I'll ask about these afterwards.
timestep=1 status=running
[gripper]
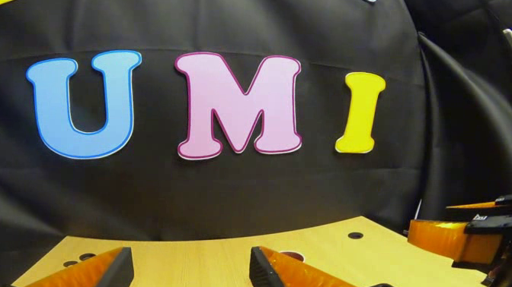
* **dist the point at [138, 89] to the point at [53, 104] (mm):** 240
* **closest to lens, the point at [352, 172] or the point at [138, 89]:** point at [138, 89]
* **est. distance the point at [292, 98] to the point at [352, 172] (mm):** 377
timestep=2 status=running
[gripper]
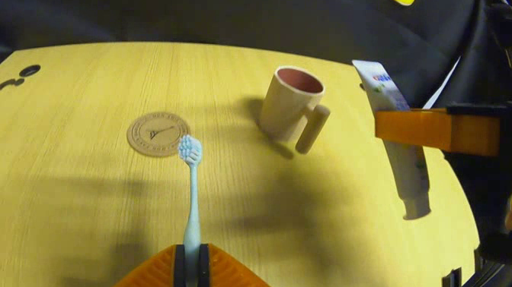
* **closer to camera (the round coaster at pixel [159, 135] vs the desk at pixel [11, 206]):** desk
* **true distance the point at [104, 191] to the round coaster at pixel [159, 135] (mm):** 120
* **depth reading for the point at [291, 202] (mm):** 295
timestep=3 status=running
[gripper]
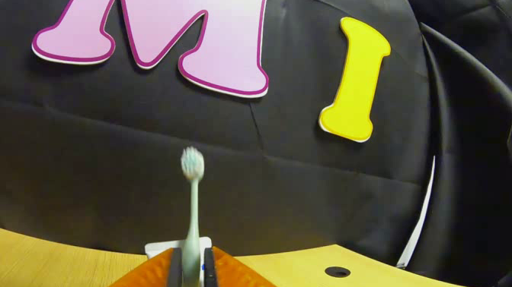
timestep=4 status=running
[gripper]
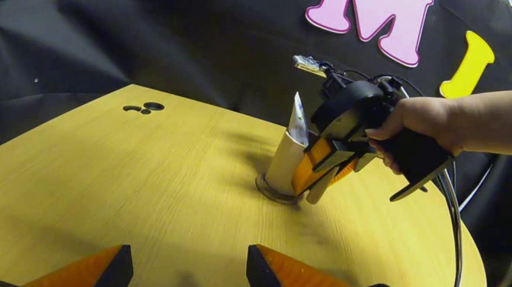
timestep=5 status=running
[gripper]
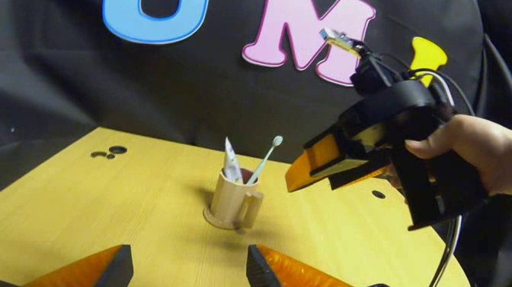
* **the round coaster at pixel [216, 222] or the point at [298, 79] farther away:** point at [298, 79]
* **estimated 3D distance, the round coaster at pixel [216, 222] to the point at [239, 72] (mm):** 440
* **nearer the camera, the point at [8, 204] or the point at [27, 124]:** point at [8, 204]
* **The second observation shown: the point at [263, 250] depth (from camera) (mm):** 239
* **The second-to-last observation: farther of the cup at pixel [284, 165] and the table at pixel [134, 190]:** cup
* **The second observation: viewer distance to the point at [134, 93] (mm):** 371
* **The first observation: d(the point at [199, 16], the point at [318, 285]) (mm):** 703
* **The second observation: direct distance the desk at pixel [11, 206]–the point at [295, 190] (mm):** 357
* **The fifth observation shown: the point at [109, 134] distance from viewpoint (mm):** 669
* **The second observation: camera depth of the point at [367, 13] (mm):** 530
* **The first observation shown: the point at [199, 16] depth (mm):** 582
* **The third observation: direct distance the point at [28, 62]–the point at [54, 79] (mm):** 54
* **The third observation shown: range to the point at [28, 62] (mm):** 207
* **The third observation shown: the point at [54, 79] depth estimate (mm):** 235
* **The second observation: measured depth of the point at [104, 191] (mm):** 230
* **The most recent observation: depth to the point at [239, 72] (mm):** 635
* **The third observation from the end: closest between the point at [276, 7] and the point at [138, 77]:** point at [138, 77]
